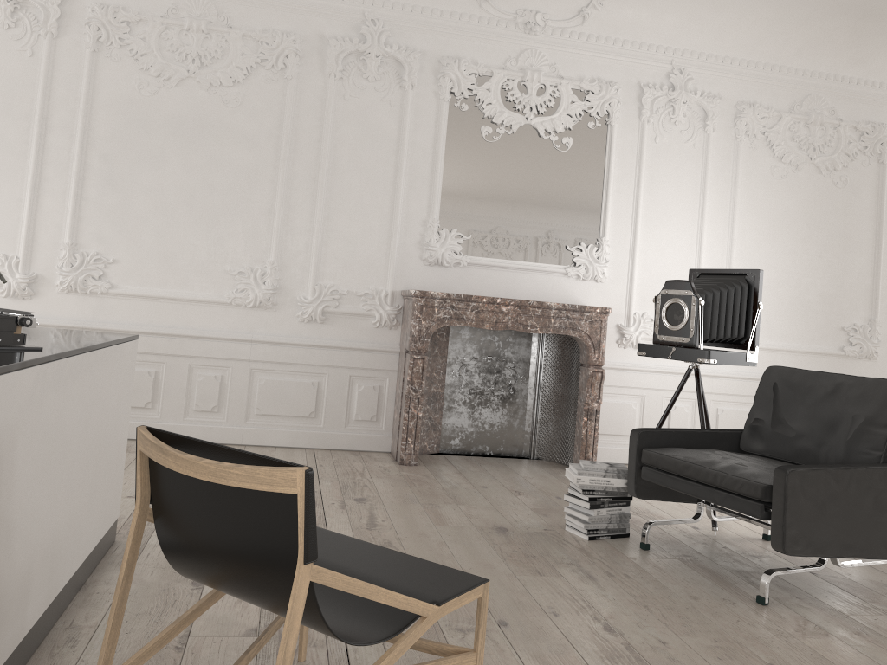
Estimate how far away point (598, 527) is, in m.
4.061
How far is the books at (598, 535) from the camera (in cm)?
406.6
